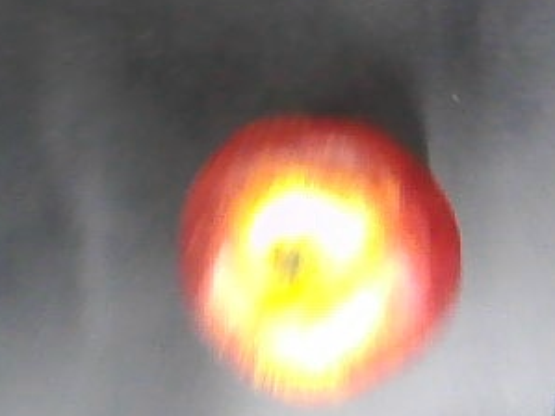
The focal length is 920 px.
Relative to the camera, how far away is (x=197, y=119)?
0.31 meters

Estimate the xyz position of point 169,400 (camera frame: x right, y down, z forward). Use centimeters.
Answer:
(-3.6, 6.6, 31.5)

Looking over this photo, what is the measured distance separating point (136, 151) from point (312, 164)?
97 mm

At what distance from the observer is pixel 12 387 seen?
1.053 feet

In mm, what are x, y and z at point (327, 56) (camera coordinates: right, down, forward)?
(17, -50, 305)

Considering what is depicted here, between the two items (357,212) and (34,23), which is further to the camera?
(34,23)

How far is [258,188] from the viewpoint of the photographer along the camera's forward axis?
0.24 meters

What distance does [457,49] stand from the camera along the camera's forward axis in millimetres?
301

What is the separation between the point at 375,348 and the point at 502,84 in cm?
11.1

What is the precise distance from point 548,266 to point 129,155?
14.2cm

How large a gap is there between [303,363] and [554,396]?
0.350 ft

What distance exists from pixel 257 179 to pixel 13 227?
0.392 feet

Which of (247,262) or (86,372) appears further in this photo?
(86,372)

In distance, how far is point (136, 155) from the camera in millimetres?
313

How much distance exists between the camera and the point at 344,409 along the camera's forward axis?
309mm

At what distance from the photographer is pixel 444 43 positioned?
0.30 m

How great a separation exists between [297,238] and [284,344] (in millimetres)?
27

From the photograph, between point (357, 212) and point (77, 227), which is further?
point (77, 227)

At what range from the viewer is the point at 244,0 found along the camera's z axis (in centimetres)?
30.8

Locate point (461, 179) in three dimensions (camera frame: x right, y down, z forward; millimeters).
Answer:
(60, -9, 301)

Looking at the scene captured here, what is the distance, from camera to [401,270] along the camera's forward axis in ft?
0.75
